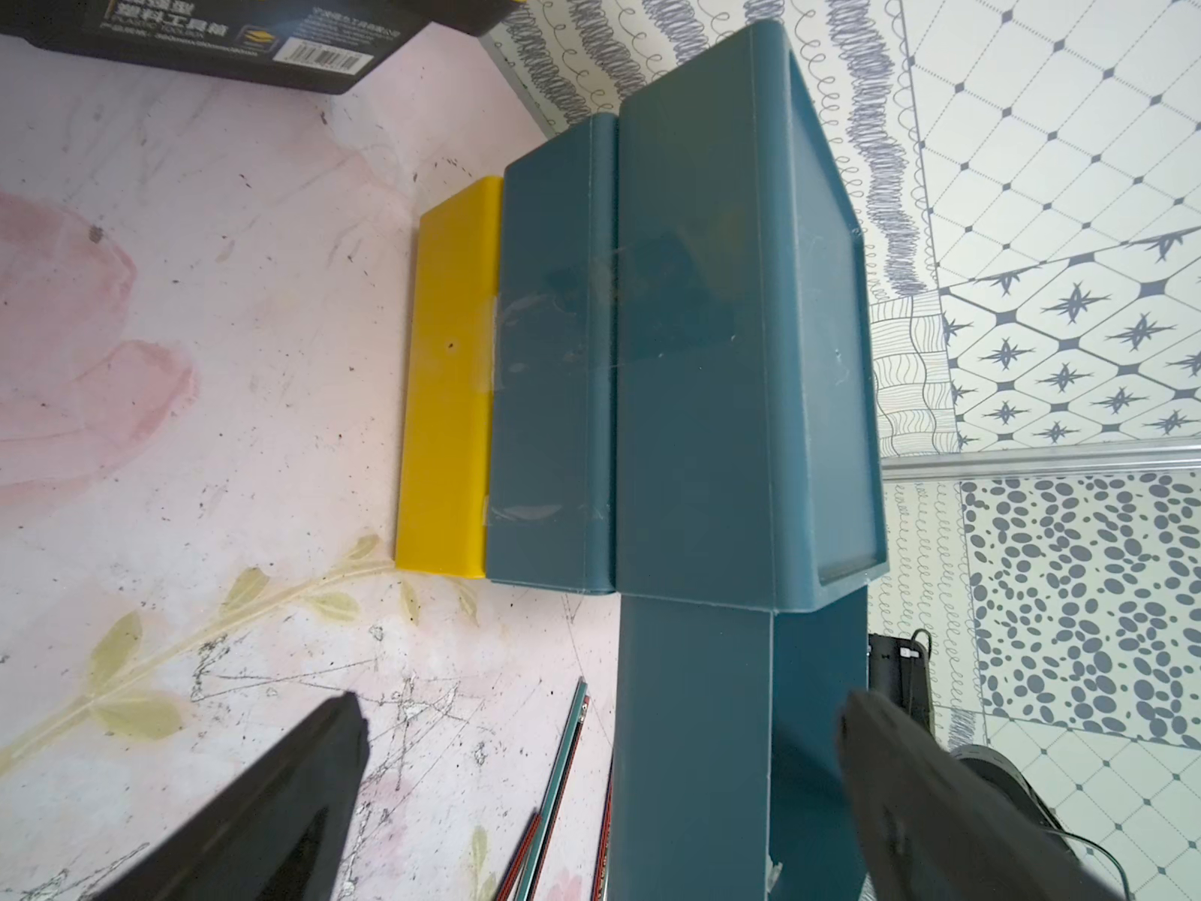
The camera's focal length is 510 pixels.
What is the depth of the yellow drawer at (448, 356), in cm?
26.1
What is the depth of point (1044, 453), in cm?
75.0
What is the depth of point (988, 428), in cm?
74.0
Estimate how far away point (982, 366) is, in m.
0.631
